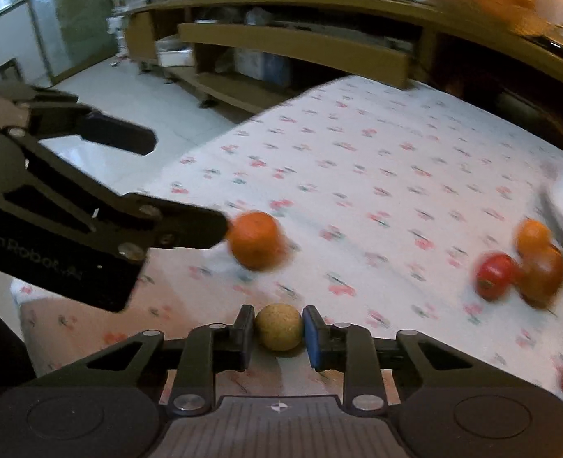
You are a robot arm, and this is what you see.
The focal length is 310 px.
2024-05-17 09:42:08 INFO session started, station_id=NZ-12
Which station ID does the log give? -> Station NZ-12
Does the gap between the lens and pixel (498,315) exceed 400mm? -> no
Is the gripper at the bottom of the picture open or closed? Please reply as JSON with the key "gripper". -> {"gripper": "closed"}
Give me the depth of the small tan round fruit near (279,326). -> 131mm
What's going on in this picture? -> Black gripper fingers are pinching a small tan round object over a table with a white and pink patterned cloth, with more round orange and red items lying around.
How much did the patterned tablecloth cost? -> I can't tell the tablecloth's price from a photo.
